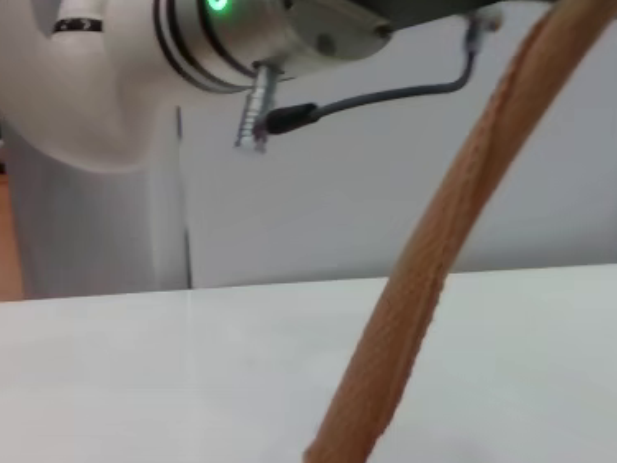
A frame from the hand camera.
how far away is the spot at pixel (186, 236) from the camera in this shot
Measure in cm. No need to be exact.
Roughly 78 cm
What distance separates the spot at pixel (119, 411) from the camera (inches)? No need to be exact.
Roughly 23 in
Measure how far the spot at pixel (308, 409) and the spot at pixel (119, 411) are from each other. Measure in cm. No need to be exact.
Roughly 11 cm
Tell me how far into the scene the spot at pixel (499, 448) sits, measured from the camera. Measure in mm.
Roughly 525 mm
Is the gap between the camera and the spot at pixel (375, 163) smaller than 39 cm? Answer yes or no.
No
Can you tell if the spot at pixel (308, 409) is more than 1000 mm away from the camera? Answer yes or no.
No
